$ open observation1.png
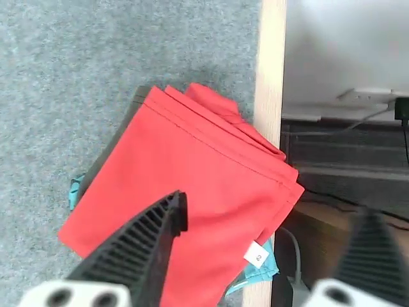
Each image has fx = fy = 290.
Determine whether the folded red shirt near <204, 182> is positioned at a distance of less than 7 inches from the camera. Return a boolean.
False
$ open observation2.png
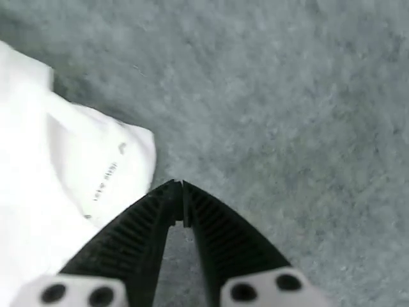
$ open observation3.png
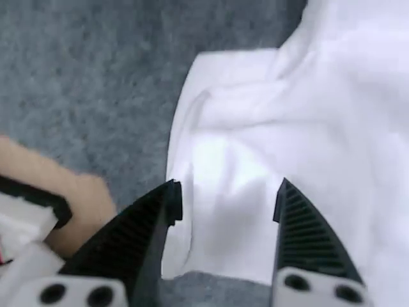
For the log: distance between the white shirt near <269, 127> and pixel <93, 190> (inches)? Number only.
3.8
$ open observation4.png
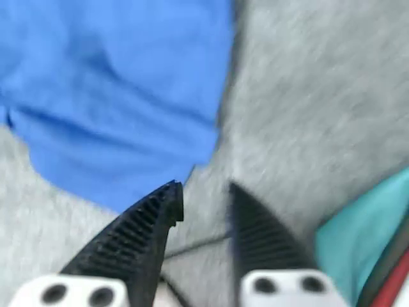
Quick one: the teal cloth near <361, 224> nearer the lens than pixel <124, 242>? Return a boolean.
False
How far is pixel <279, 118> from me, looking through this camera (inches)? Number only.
7.1
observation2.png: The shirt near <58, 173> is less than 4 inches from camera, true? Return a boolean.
False
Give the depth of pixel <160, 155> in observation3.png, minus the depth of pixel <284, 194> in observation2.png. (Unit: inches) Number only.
-2.0
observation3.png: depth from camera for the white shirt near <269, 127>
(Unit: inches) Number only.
4.8
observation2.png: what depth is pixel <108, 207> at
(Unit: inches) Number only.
7.1
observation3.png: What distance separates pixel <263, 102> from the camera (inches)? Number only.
4.7
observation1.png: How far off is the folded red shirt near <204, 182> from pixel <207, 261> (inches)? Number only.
2.7
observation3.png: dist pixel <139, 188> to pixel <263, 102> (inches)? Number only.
3.0
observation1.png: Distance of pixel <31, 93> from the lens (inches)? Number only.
11.6
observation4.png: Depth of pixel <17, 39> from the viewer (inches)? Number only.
6.7
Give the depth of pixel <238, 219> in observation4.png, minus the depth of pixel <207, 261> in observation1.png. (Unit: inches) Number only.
-5.8
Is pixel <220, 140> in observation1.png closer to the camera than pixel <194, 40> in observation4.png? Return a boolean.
False
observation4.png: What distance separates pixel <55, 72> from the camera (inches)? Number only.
6.9
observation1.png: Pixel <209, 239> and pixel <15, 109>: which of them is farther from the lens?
pixel <15, 109>
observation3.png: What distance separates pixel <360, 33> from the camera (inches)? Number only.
4.1
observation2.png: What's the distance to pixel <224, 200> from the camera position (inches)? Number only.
7.4
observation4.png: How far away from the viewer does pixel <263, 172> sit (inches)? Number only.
7.5
